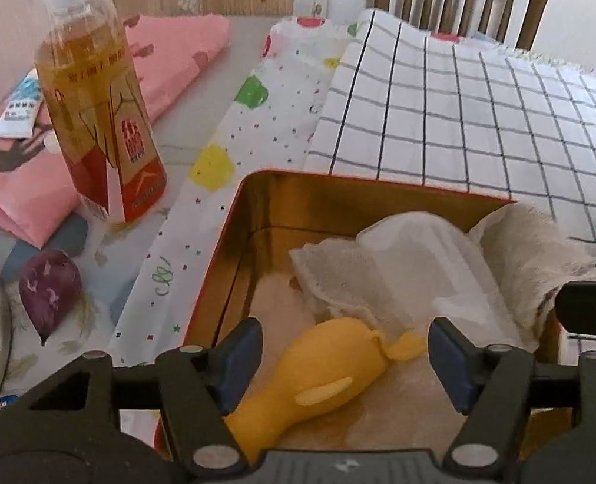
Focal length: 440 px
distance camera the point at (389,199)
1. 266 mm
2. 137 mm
1
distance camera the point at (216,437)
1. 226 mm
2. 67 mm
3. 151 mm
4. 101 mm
2
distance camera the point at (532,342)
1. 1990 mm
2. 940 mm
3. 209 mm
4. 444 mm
3
